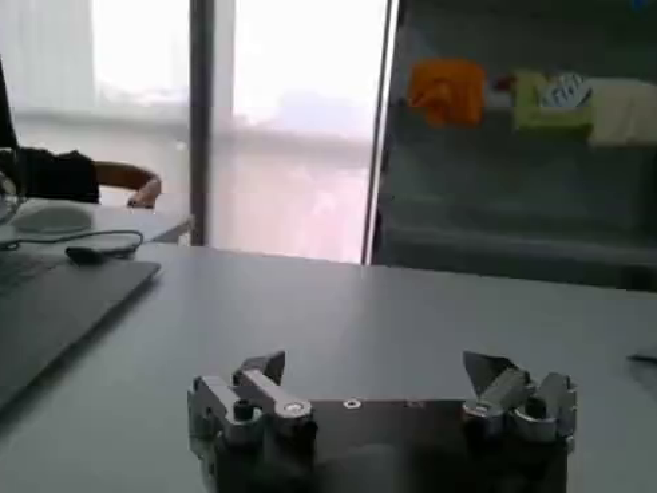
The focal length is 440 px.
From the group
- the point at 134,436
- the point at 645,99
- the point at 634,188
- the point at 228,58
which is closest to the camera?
the point at 134,436

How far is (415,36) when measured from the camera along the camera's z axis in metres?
1.430

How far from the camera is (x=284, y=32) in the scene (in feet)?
5.400

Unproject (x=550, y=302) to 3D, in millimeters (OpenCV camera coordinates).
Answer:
(285, 71, 550)

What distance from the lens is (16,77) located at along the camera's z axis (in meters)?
1.815

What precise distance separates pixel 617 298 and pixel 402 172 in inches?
38.85

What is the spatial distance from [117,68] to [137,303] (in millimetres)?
1649

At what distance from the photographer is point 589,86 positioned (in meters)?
1.064

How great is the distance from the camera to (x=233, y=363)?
357 millimetres

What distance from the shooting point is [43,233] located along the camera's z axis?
25.52 inches

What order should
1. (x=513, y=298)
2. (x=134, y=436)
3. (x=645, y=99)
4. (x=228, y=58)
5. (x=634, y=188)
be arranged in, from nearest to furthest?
(x=134, y=436), (x=513, y=298), (x=645, y=99), (x=634, y=188), (x=228, y=58)

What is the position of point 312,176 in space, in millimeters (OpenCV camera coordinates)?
(-61, -276, 1747)

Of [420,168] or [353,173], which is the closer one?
[420,168]

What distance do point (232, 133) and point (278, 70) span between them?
0.302 meters

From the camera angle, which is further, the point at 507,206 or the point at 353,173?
the point at 353,173

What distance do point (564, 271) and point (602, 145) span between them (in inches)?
22.28

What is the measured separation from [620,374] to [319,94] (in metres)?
1.491

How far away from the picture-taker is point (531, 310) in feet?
1.704

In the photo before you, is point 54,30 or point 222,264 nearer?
point 222,264

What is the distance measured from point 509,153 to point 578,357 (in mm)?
1188

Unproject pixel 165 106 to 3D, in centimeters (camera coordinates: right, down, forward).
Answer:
(-64.8, -55.6, 179.0)

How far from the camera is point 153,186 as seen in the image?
1475 millimetres

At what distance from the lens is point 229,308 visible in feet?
1.509
